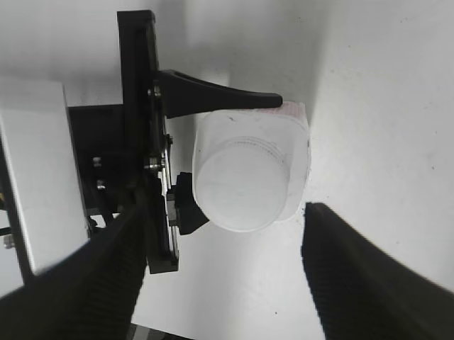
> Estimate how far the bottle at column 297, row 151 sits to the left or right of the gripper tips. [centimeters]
right by 3.5
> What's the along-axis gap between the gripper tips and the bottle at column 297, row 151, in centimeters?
4.8
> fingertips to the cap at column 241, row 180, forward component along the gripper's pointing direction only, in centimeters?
2.5
